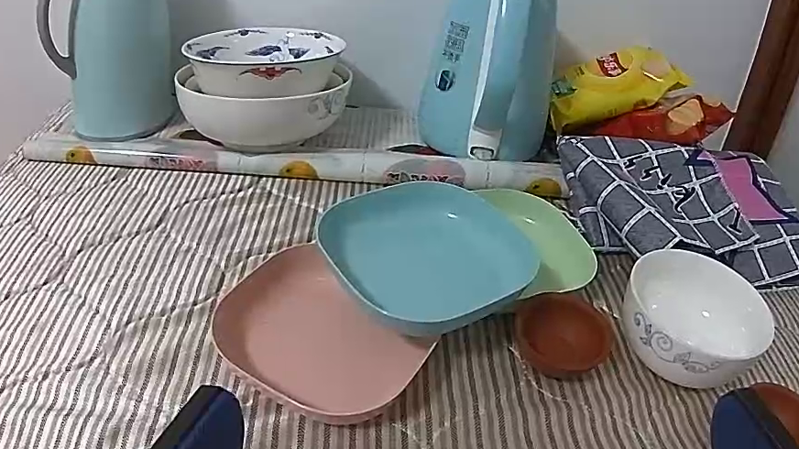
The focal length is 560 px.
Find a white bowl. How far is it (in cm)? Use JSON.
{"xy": [699, 314], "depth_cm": 43.7}
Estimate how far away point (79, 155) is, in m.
0.478
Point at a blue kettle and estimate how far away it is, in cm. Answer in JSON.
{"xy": [493, 61], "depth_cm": 49.3}
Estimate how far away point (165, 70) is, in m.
0.550
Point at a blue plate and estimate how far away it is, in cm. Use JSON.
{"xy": [429, 257], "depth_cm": 42.1}
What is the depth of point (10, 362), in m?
0.290
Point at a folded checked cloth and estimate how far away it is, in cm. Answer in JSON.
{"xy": [690, 199], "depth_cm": 55.5}
